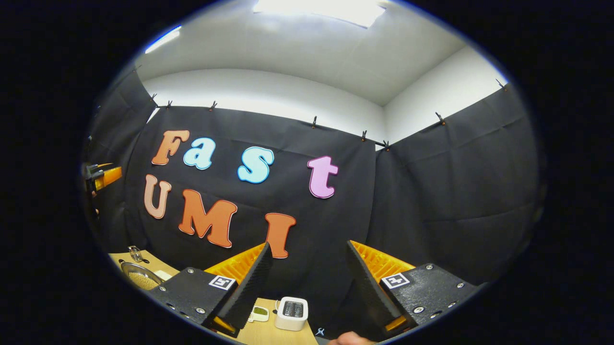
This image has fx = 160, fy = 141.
Input: Need to know the nearer one: the spot at pixel (320, 125) or the spot at pixel (267, 185). Use a full sentence.
Output: In this photo, of the spot at pixel (320, 125) and the spot at pixel (267, 185), the one closer to the camera is the spot at pixel (267, 185).
Input: Looking at this photo, what's the depth of the spot at pixel (303, 161)? Use a full sentence.
Output: The camera depth at the spot at pixel (303, 161) is 83.4 centimeters.
Input: How far is the spot at pixel (268, 237) from where the picture was taken? Use a full sentence.
Output: The z-distance from the camera to the spot at pixel (268, 237) is 68.2 centimeters.
Input: From the camera's viewpoint, is the spot at pixel (211, 225) closer in than the spot at pixel (325, 65)?
Output: yes
Input: what depth is the spot at pixel (271, 101) at
Use a full sentence.
Output: The distance from the camera to the spot at pixel (271, 101) is 182.5 centimeters.
